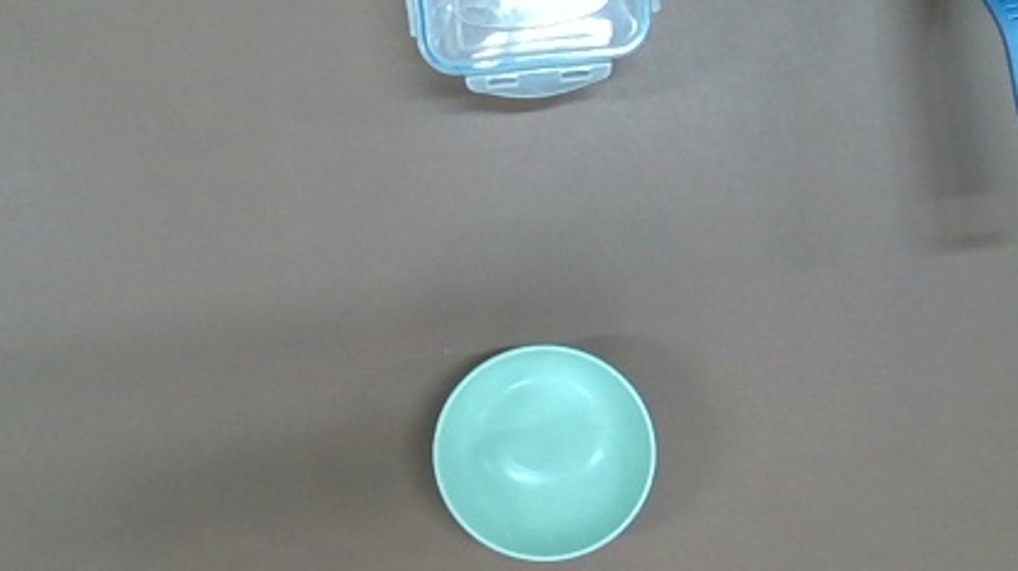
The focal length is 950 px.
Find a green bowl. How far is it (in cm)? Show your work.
Position in the image: (545, 438)
Opposite edges: (433, 453), (655, 453)
Span in pixels = 655 - 433 = 222 px
Real span: about 13.8 cm
Depth = focal length * real span / span in pixels = 950 * 13.8 / 222 = 59.1 cm
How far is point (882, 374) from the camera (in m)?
0.617
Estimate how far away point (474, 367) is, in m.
0.620
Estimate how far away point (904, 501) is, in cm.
62.6
